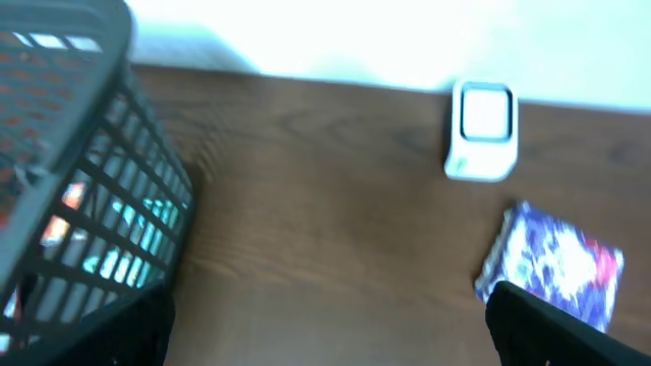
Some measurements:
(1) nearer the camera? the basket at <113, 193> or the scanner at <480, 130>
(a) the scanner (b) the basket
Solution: b
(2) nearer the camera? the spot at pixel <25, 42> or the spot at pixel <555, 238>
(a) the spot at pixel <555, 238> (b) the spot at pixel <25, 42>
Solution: b
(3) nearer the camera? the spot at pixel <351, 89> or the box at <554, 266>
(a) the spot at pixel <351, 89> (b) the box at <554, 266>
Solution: b
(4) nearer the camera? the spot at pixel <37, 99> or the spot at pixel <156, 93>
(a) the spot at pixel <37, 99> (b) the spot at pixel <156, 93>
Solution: a
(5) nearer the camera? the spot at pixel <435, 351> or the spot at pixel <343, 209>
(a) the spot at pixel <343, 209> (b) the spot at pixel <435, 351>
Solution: b
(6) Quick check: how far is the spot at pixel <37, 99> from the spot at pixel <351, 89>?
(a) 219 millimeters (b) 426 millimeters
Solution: b
